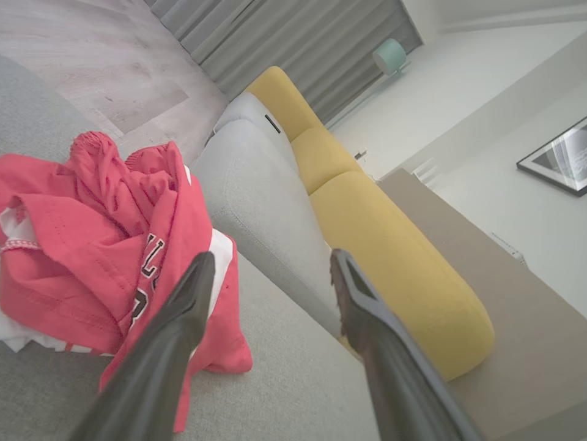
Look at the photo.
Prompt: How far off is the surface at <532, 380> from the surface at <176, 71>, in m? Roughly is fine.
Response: 2.74 metres.

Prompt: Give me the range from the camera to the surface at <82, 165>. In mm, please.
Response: 208 millimetres.

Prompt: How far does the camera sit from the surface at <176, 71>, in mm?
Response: 2349 millimetres.

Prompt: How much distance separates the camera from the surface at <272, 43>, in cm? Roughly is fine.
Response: 336 centimetres.

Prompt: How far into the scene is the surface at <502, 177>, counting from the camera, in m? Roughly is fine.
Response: 1.77 metres.

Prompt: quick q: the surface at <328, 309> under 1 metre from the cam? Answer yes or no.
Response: Yes.

